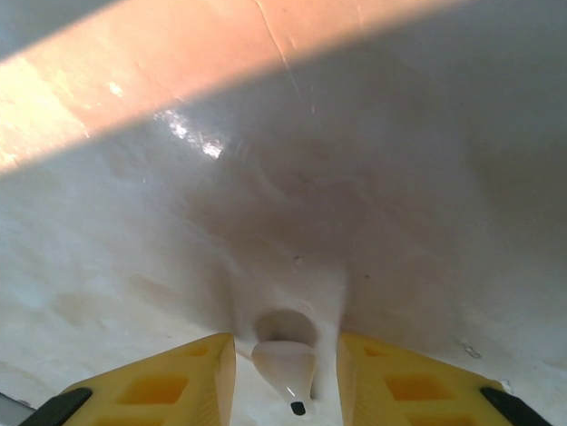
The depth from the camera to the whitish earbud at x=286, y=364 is 0.092 m.
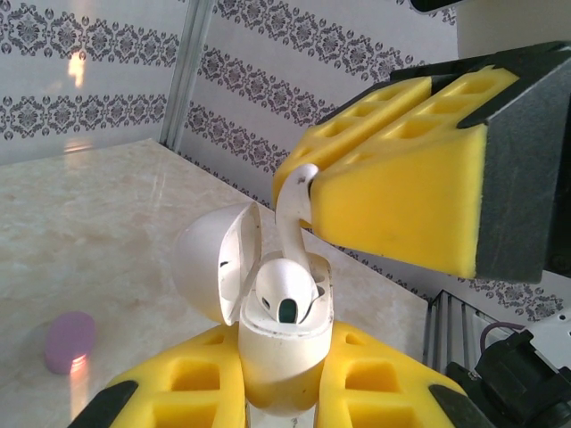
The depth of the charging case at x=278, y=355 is 0.068 m.
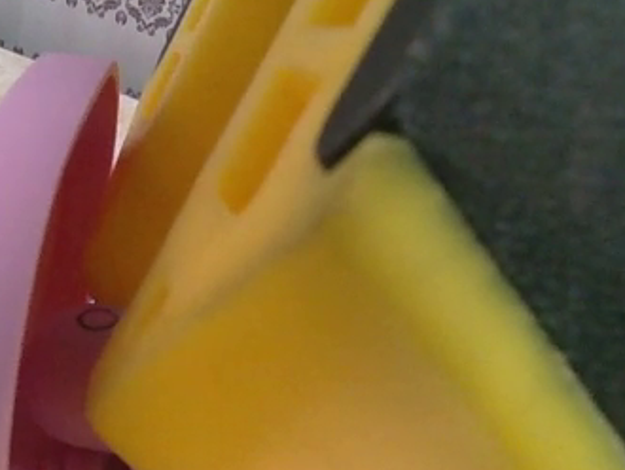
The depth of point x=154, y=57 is 0.771 m.
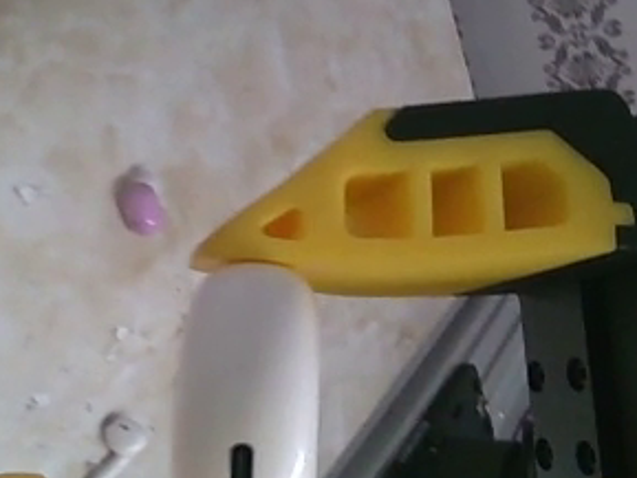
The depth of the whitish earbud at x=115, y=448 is 0.357 m.
